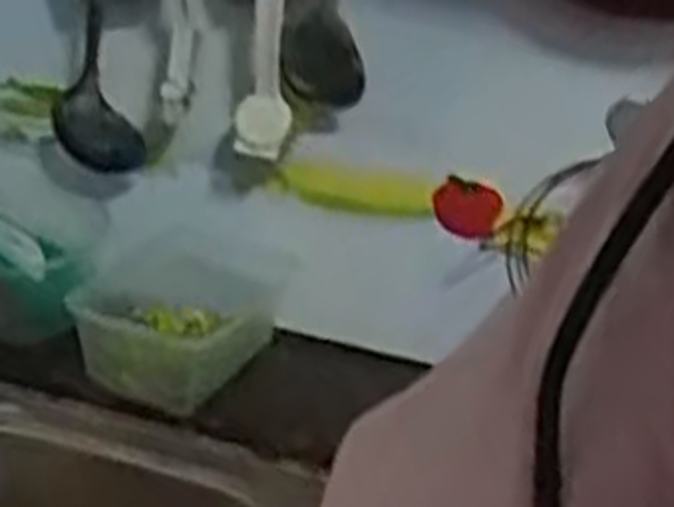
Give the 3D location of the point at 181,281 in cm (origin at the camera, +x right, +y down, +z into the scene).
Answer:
(-12.5, 2.2, 107.5)

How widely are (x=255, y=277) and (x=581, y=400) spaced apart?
82.1 centimetres

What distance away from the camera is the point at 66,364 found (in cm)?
107.3

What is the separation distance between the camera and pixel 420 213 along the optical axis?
116.4cm

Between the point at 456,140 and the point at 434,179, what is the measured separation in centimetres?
4.1

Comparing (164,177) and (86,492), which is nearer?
(86,492)

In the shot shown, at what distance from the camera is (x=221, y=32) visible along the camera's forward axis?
3.768 ft

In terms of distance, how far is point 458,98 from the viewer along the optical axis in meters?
1.129

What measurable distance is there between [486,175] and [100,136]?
32.9cm

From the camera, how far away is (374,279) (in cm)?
109.3

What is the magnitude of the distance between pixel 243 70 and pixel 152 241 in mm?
182

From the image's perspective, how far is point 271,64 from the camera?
105.9cm

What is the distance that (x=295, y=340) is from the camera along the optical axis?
1.069m

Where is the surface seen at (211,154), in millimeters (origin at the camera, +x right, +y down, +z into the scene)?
(-111, -88, 1179)

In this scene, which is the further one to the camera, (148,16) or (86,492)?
(148,16)

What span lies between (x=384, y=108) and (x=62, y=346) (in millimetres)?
326

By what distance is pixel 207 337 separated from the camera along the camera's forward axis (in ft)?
3.387

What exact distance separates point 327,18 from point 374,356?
0.275 m

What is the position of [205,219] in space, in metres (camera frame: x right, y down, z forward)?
(-0.113, -0.029, 1.150)

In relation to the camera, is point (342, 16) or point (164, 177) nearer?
point (342, 16)

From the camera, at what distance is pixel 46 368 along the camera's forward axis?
106.4cm
